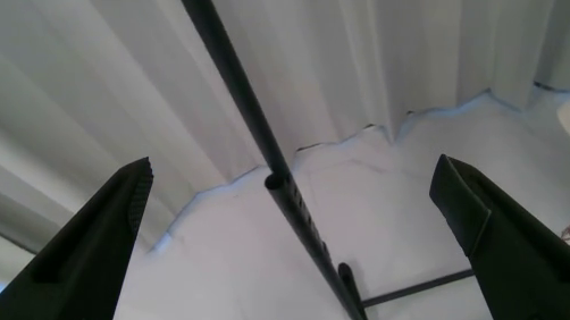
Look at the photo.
**Question:** I need to know if point (195,174) is closer than 0.77 metres to the camera. Write 1 for yes and 0 for no.
**Answer:** 0

**Question:** Tell me the distance between point (558,65) and point (401,8). In metres, please.
**Answer:** 0.572 metres

**Question:** What's the camera depth reading for point (130,83), in metres?
**Answer:** 0.992 metres

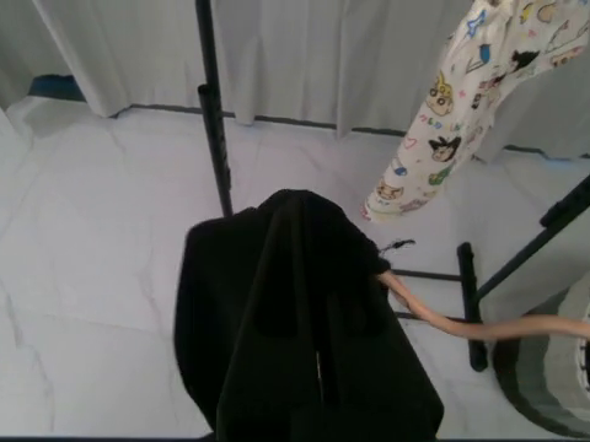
**Question:** I need to know if point (116,71) is closer than 0.98 metres to the camera. Write 1 for yes and 0 for no.
**Answer:** 0

**Question:** Tell me the distance between point (546,146) and point (153,204). In metres, please.
**Answer:** 1.455 metres

**Question:** What's the camera depth reading for point (546,146), in metres?
**Answer:** 1.539 metres

